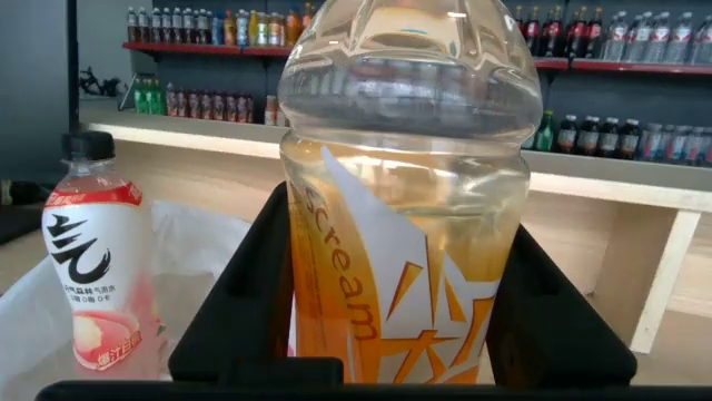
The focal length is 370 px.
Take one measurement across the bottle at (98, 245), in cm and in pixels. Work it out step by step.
Actual size ≈ 17.7 cm
Edges: (84, 132), (114, 371)
Size in pixels = sqrt((114 - 84)^2 + (371 - 132)^2) = 241 px
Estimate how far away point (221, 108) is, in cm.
169.8
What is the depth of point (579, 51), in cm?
142.5
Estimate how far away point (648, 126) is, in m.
1.444
